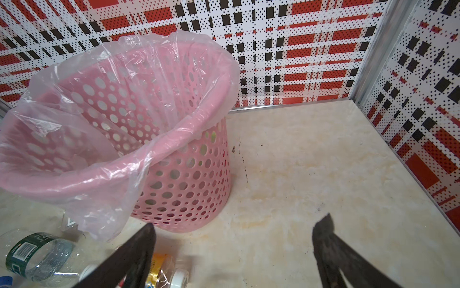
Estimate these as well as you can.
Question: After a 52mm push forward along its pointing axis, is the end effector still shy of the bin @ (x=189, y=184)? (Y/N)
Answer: Y

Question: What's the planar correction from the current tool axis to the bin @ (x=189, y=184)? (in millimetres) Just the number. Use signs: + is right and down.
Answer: [-54, 49]

